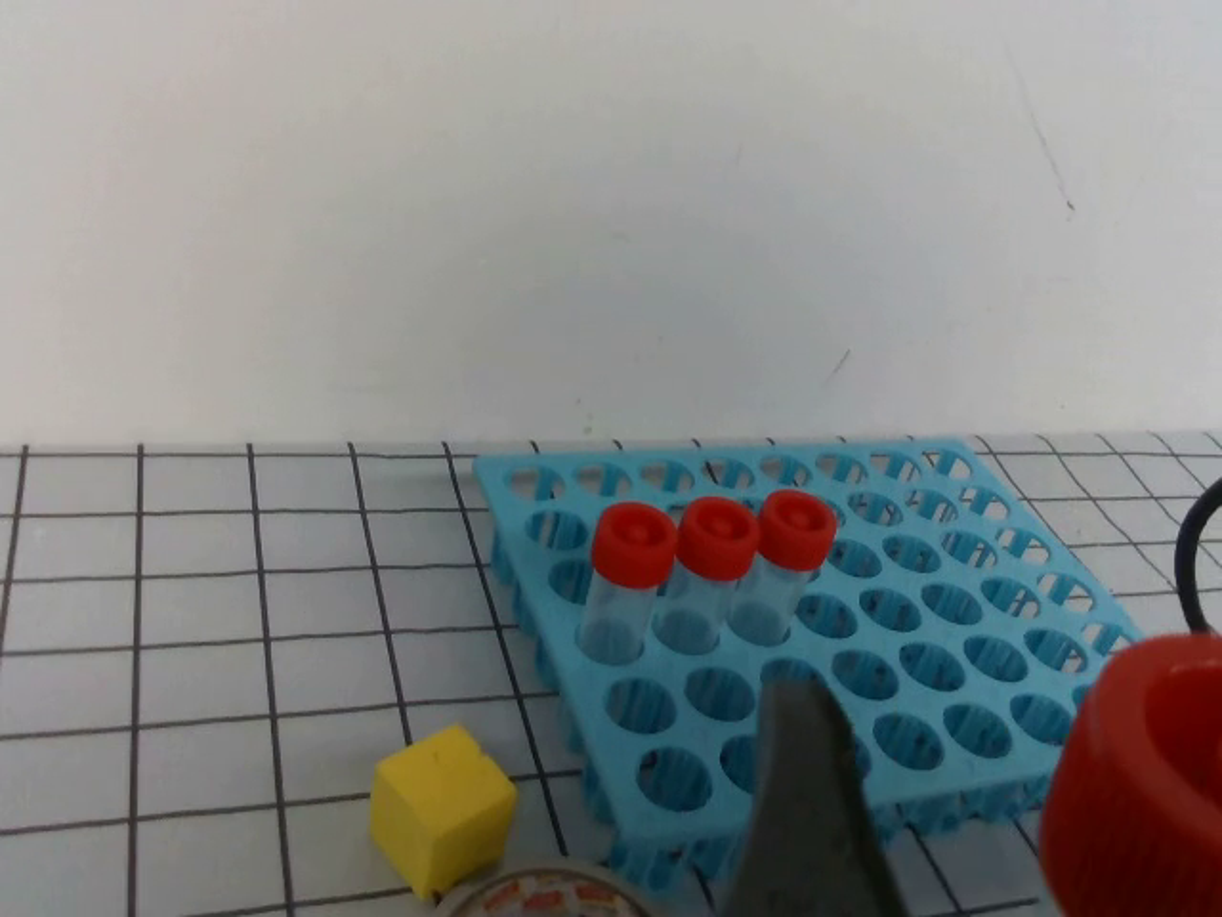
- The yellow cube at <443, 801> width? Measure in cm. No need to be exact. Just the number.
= 5
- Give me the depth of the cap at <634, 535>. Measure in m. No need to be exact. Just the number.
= 0.43
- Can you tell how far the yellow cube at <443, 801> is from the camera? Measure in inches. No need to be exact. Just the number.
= 16
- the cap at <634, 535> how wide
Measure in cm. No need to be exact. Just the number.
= 3
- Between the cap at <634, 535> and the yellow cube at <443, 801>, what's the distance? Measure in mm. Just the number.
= 115
